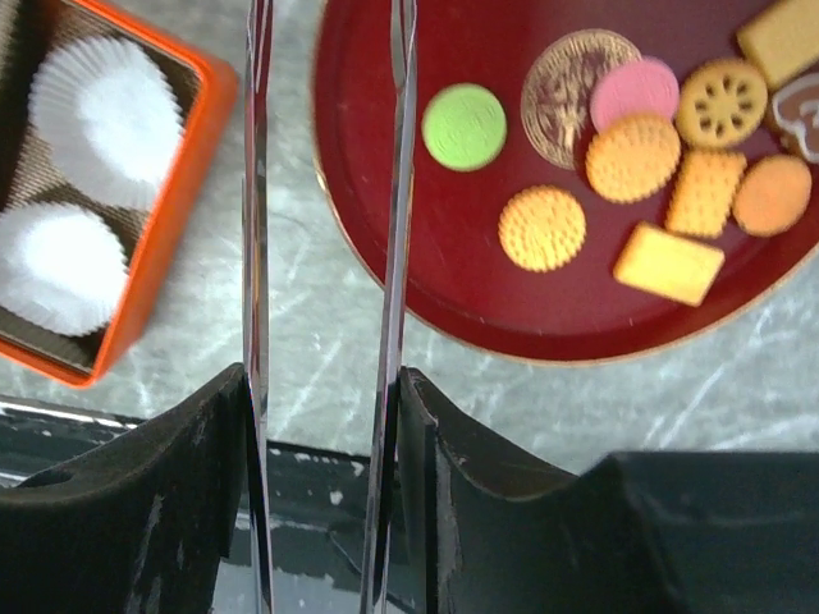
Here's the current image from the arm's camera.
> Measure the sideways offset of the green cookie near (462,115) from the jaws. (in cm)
Right 6.8 cm.
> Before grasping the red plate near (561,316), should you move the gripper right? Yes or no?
Yes.
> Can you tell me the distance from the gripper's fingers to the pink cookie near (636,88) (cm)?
25.4 cm.
